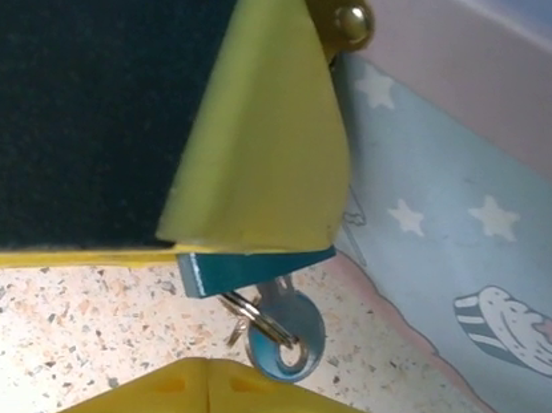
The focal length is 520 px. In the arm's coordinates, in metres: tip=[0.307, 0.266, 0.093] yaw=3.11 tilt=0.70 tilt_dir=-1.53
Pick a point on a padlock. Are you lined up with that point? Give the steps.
Padlock: at (245, 267)
Spot straight below the gripper: (223, 353)
Offset right in the picture ≈ 0.007 m
Offset up in the picture ≈ 0.018 m
Picture right, in the arm's axes = (cos(yaw), sin(yaw)) = (cos(3.11), sin(3.11)) = (-1.000, 0.032)
Picture up, in the arm's axes = (-sin(yaw), cos(yaw)) = (-0.032, -1.000)
Move = offset right × picture right + offset up × picture up = 0.007 × (-1.000, 0.032) + 0.018 × (-0.032, -1.000) = (-0.008, -0.018) m
Target = tip + move = (0.307, 0.266) + (-0.008, -0.018) = (0.299, 0.248) m
Length of the move = √((-0.008)² + (-0.018)²) = 0.01970 m
Lined up (within 0.02 m)? 0.01970 < 0.02, so yes
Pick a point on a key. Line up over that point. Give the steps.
Key: at (286, 337)
Spot straight below the gripper: (223, 353)
Offset right in the picture ≈ 0.014 m
Offset up in the picture ≈ 0.008 m
Picture right, in the arm's axes = (cos(yaw), sin(yaw)) = (cos(3.11), sin(3.11)) = (-1.000, 0.032)
Picture up, in the arm's axes = (-sin(yaw), cos(yaw)) = (-0.032, -1.000)
Move = offset right × picture right + offset up × picture up = 0.014 × (-1.000, 0.032) + 0.008 × (-0.032, -1.000) = (-0.014, -0.008) m
Target = tip + move = (0.307, 0.266) + (-0.014, -0.008) = (0.293, 0.258) m
Length of the move = √((-0.014)² + (-0.008)²) = 0.016 m
Already lined up (within 0.02 m)? 0.016 < 0.02, so yes
